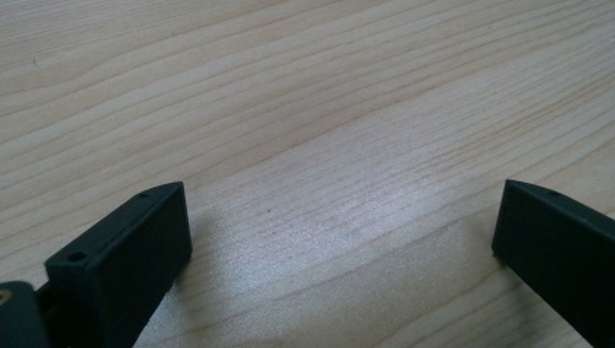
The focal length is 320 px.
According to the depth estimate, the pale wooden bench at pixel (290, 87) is eleven centimetres from the camera.
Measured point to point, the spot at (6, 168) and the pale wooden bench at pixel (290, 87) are nine centimetres apart.
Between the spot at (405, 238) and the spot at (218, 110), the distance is seven centimetres.
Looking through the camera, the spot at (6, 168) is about ten centimetres away.
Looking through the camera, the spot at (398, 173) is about ten centimetres away.
